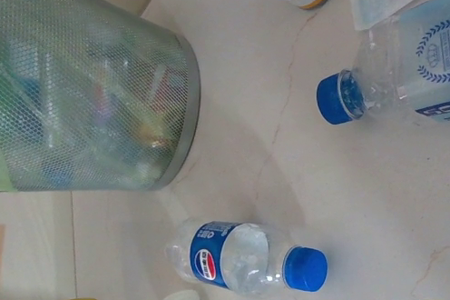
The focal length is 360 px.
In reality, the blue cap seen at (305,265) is 0.032m wide.
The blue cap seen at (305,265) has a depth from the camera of 0.243m.
